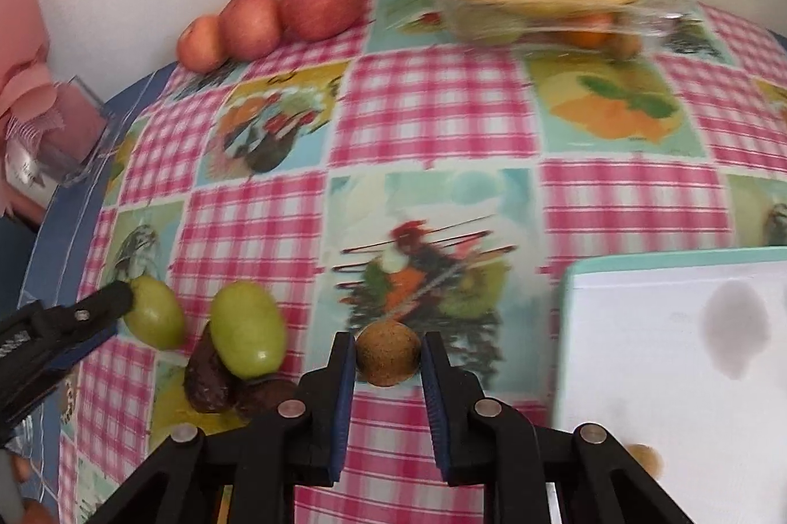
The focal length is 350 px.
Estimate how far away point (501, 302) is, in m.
0.155
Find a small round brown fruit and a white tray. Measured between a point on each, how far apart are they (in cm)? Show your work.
Small round brown fruit: pixel (388, 357), depth ≈ 12.0 cm
White tray: pixel (565, 311), depth ≈ 11.8 cm
Offset in the image plane ≈ 6.8 cm
Depth offset = 12.0 − 11.8 = 0.2 cm
Distance = √(offset in the image plane² + depth offset²) = √(6.8² + 0.2²) = 6.8 cm
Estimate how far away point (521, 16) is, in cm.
16.7
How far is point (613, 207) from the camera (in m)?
0.151
